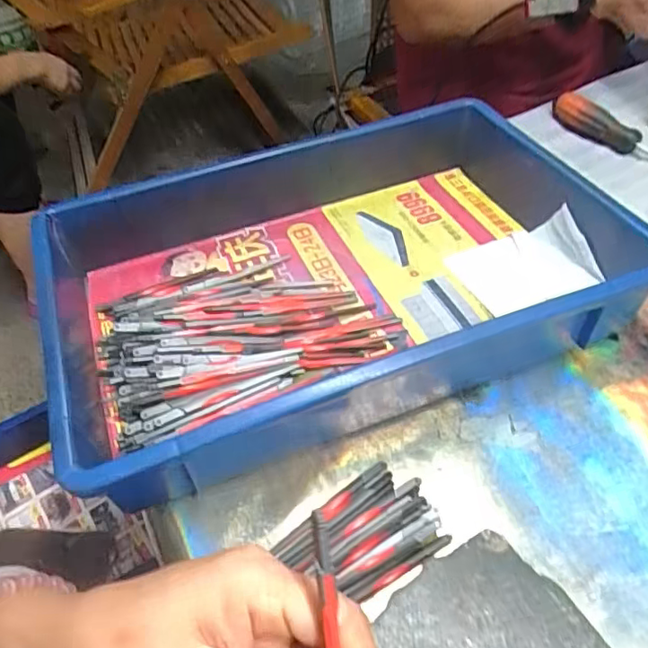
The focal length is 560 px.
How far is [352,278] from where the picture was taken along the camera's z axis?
498 millimetres

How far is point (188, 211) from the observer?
53.0cm

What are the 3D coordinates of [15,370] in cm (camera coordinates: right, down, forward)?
(-66.7, 10.1, 120.4)

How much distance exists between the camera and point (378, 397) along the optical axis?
397 mm

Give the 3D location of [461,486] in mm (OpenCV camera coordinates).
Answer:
(89, 105, 358)

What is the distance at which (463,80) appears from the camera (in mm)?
754

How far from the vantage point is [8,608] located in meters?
0.216

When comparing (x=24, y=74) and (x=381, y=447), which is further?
(x=24, y=74)

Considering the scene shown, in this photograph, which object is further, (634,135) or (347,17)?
(347,17)

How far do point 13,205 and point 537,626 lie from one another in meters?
1.180

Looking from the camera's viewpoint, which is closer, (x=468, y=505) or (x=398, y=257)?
(x=468, y=505)

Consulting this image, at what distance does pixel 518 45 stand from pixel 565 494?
1.866 feet

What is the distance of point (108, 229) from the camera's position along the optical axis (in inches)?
20.44

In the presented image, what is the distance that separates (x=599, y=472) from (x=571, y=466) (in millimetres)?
17

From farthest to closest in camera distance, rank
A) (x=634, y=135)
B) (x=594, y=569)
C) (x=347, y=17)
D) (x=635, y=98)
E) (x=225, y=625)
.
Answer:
(x=347, y=17) > (x=635, y=98) > (x=634, y=135) > (x=594, y=569) > (x=225, y=625)

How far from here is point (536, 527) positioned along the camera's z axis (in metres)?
0.338

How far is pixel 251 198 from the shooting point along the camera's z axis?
54.0 cm

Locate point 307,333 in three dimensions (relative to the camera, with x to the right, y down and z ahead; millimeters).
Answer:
(-13, 8, 444)

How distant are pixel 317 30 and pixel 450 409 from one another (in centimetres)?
174.4

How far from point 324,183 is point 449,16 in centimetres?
31.1

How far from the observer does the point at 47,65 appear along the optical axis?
1.150 m

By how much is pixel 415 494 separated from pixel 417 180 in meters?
0.350

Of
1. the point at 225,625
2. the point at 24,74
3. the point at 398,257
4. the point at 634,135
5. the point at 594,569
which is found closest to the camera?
the point at 225,625
